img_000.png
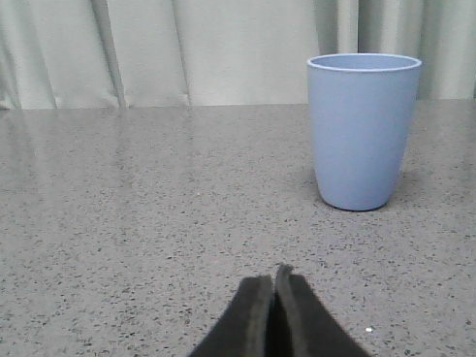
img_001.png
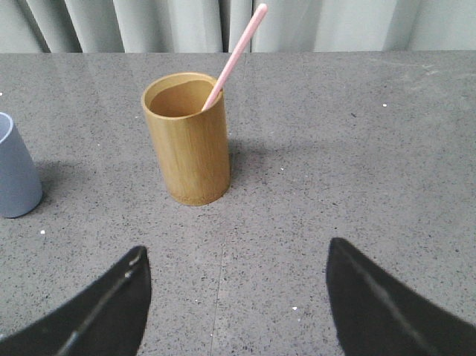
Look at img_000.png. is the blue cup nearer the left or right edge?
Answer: Right
